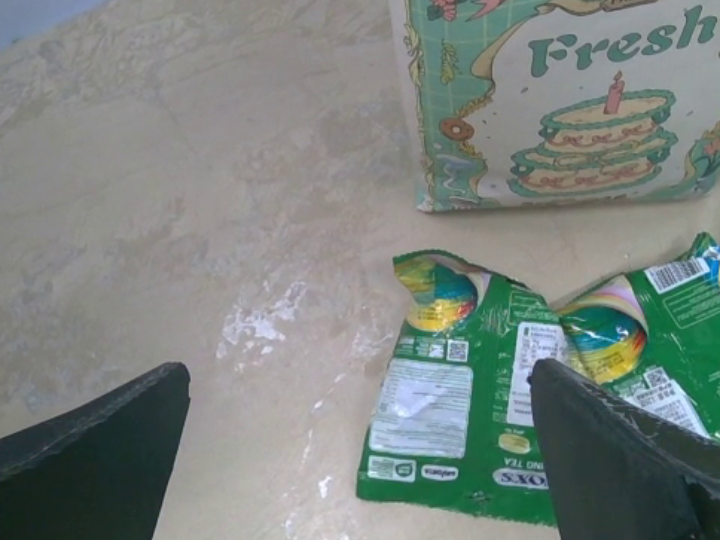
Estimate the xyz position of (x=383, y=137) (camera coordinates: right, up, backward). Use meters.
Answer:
(0.018, 0.102, -0.447)

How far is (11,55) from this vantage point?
527 millimetres

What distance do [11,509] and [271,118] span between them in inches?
16.42

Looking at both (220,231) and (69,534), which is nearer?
(69,534)

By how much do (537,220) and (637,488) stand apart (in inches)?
13.37

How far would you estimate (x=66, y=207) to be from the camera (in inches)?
18.32

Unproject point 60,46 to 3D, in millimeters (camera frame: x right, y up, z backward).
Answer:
(-264, 197, -523)

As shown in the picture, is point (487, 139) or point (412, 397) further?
point (412, 397)

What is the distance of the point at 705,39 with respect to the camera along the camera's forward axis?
248mm

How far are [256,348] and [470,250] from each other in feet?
0.541

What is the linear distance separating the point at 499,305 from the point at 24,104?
1.430 feet

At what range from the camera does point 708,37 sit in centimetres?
24.7

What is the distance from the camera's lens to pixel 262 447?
0.382 m

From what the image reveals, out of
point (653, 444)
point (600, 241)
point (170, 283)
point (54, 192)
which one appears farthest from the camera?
point (54, 192)

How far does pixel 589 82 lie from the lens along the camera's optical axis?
270 millimetres

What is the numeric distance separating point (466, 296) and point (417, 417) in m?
0.078

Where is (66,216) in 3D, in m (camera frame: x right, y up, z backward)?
(-0.229, 0.042, -0.463)

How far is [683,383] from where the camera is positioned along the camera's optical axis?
32.9 cm

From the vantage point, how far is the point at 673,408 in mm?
327

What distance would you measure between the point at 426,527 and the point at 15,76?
0.501 m

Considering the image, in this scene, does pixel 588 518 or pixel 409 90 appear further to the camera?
pixel 409 90

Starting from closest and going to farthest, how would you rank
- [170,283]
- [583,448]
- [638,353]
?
[583,448]
[638,353]
[170,283]

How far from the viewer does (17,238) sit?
46.2 cm
